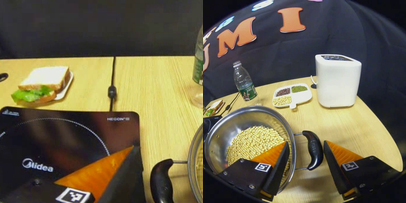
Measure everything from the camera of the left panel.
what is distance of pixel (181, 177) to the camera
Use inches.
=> It's roughly 9 in from the lens.
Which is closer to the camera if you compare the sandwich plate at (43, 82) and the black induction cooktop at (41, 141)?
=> the black induction cooktop
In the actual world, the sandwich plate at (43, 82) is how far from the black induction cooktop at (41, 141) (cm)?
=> About 19 cm apart.
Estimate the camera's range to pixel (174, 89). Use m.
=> I'd say 0.39 m.
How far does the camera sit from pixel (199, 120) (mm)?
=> That's 297 mm.
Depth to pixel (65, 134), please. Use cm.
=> About 27 cm.
